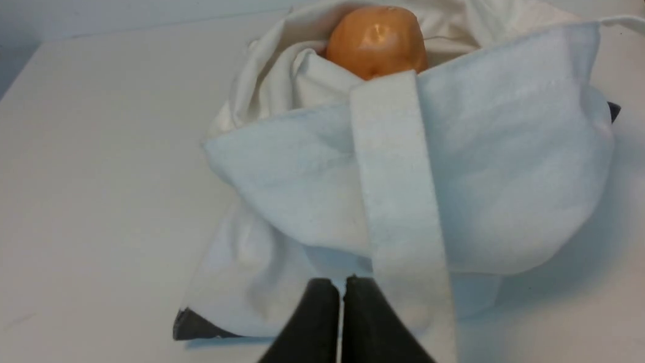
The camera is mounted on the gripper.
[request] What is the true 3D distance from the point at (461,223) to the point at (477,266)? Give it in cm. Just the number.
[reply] 2.1
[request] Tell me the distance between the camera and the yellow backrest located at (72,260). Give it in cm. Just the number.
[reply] not in view
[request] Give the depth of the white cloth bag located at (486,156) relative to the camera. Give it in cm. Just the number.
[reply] 21.7
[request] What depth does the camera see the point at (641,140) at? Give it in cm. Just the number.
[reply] 33.7
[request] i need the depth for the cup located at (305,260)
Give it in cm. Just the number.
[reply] not visible
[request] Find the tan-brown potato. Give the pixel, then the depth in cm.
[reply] (377,49), 29.7 centimetres
